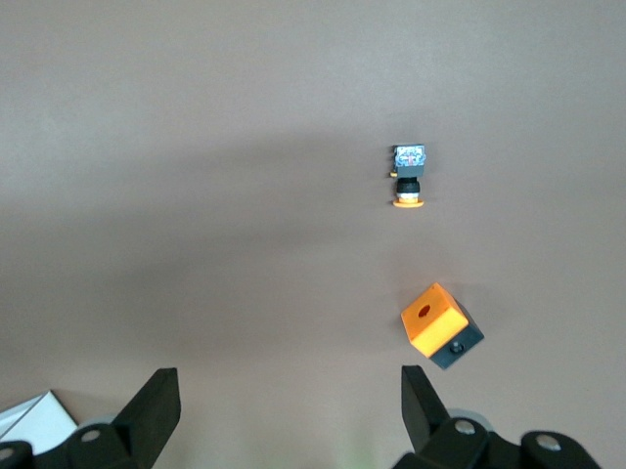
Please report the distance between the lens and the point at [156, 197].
51.6 cm.
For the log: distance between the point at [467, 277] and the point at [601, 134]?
24.1 cm.
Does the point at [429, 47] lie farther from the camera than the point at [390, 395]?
No.
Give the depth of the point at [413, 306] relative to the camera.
54.1 cm.
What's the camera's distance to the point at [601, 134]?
46.5 cm.
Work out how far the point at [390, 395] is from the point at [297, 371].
15.3 cm.
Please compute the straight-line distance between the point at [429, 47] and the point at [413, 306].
33.8 cm.
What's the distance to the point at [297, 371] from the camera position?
59.3 cm.
